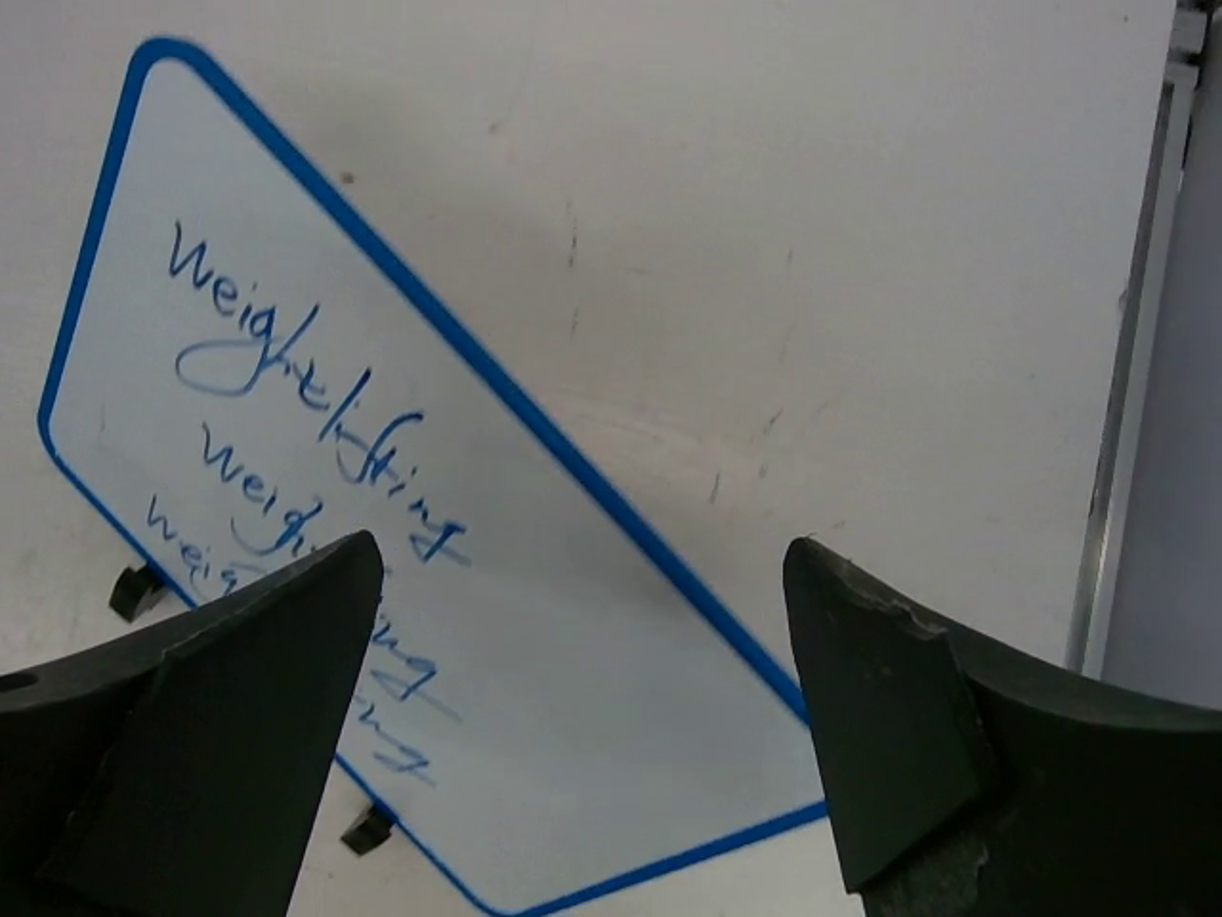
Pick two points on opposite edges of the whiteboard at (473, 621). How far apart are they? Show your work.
Physical span ≈ 29.6 cm
Opposite edges: (90, 215), (698, 861)
Apparent span = √((698 - 90)² + (861 - 215)²) = 887 px
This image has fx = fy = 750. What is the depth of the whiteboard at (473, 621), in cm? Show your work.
Depth = focal length × physical span / apparent span = 750 × 29.6 / 887 = 25.0 cm
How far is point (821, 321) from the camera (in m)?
0.364
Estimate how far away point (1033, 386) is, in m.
0.370
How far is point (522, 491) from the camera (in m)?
0.220
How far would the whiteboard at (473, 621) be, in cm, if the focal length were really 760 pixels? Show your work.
Depth = focal length × physical span / apparent span = 760 × 29.6 / 887 = 25.4 cm
